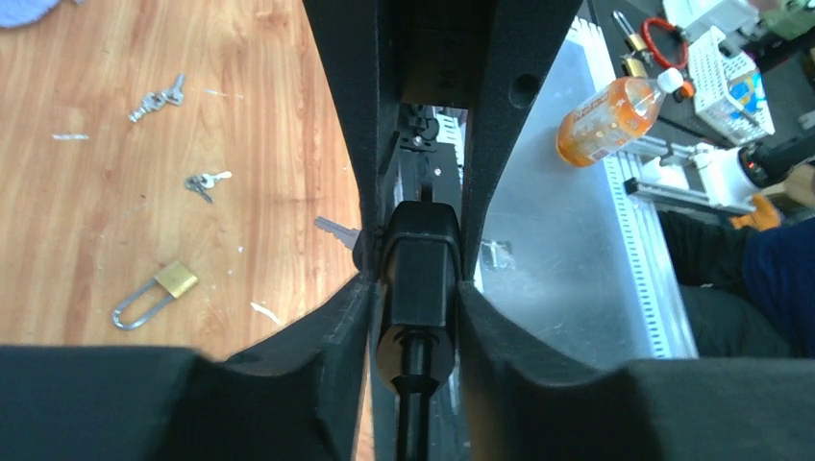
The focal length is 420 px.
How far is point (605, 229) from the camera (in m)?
0.731
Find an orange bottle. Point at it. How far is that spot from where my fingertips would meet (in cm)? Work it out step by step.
Where the fingertips would meet: pixel (412, 286), depth ≈ 14.9 cm
Orange bottle: pixel (612, 119), depth ≈ 63.3 cm
Ahead = object depth − fingertip depth = 63.3 − 14.9 = 48.4 cm
Right of the fingertips ≈ 30.4 cm
Down from the fingertips ≈ -19.5 cm
Straight-line distance = √(ahead² + right² + down²) = √(48.4² + 30.4² + (-19.5)²) = 60.4 cm
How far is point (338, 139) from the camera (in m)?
0.534
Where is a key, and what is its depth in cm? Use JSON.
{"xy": [174, 96], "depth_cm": 45.0}
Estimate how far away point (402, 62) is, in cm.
14.4
